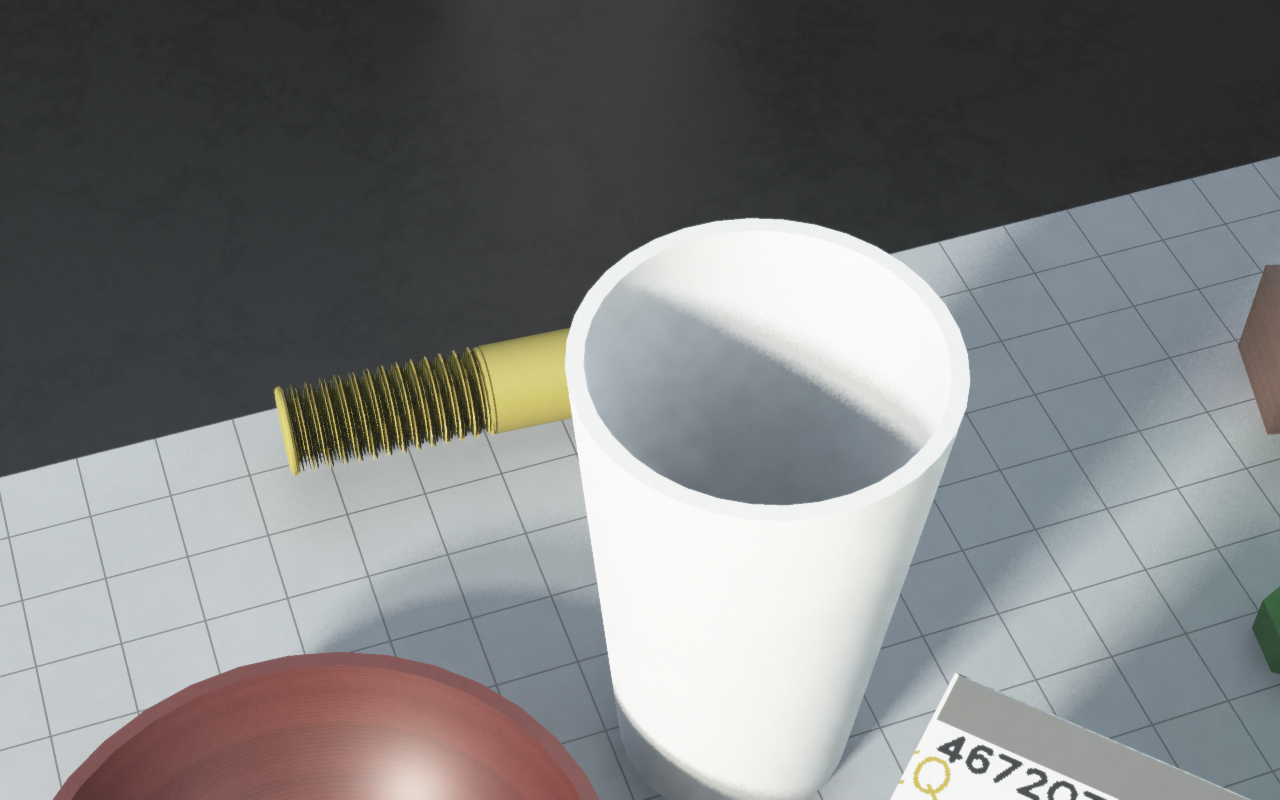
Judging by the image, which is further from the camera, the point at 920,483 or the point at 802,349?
the point at 802,349

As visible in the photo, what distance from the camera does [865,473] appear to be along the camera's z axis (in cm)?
39.1

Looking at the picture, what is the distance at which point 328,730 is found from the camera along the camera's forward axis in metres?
0.403

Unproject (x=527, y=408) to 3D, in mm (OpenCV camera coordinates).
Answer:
(-24, 2, 456)

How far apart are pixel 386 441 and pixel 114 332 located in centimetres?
118.8

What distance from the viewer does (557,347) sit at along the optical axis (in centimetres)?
45.8

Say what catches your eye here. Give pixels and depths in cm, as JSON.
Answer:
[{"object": "cup", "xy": [757, 418], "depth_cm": 39.7}]

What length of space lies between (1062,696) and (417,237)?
4.164 feet

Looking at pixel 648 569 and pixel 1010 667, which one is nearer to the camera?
pixel 648 569

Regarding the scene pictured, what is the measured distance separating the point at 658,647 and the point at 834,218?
4.386ft

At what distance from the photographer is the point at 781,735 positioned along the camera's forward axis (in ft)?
1.265

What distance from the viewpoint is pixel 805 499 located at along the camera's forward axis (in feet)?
1.337

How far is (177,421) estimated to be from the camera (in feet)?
5.038

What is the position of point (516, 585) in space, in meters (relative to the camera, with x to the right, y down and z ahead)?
(-0.026, 0.039, 0.448)

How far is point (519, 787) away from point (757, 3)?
152.6cm

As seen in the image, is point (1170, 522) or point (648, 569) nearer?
point (648, 569)

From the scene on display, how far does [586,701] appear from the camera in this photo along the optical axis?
43.0cm

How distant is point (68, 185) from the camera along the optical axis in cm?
169.2
